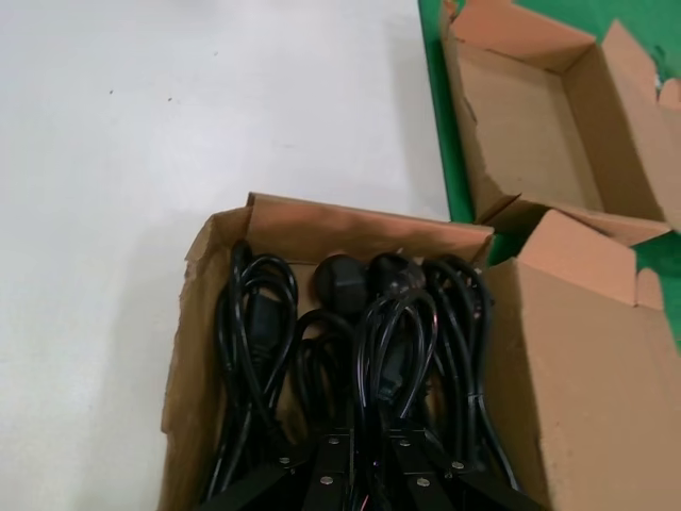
Of the point at (20, 257) and the point at (509, 84), which lies nearer to the camera?
Answer: The point at (20, 257).
Of the point at (665, 120) and the point at (608, 257), which lies nearer to the camera?
Answer: The point at (608, 257).
Of the point at (156, 485) and the point at (641, 402), which lies nearer to the camera?
Answer: The point at (156, 485).
Checking: how far is the point at (604, 137) from my camera right now?
Answer: ~17.6 inches.
Let me check the distance from the point at (604, 137) to the point at (665, 120).
Answer: ~7.7 inches.
